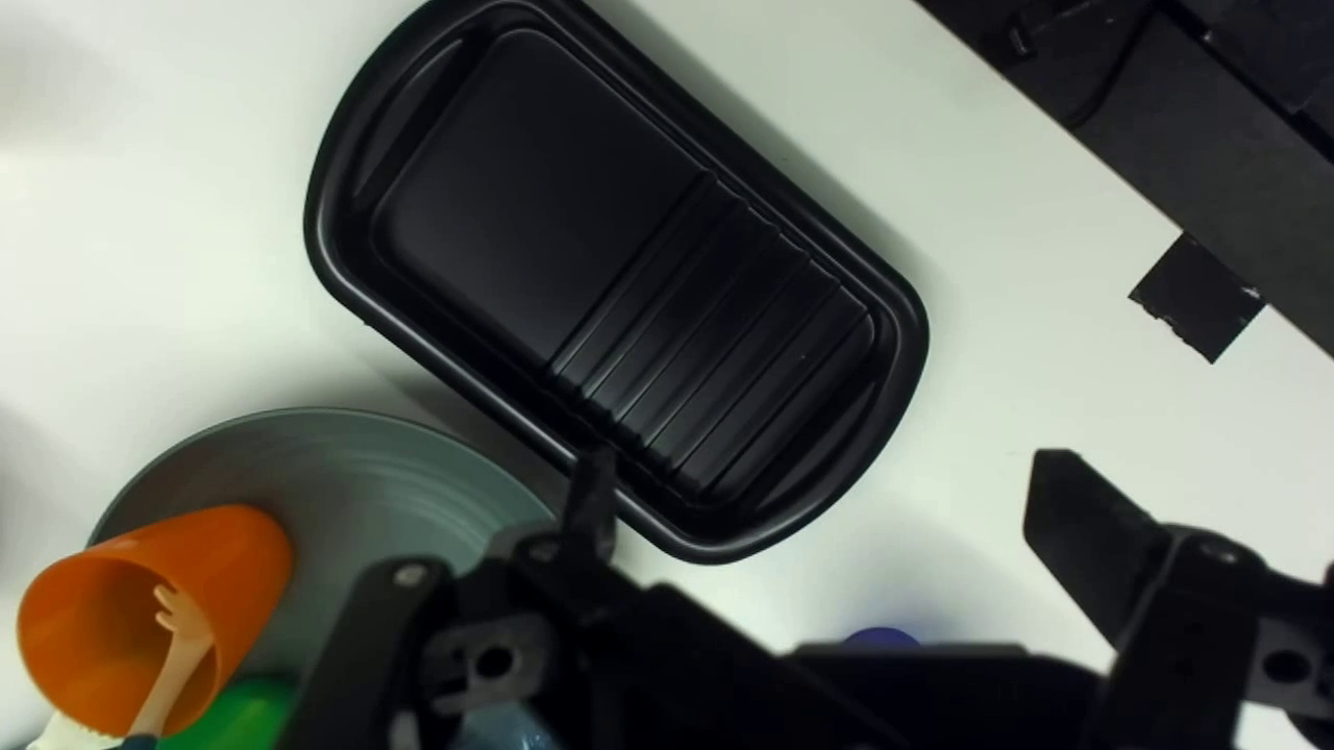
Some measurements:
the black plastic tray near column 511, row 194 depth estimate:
34.0 centimetres
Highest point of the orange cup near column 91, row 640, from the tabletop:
8.8 centimetres
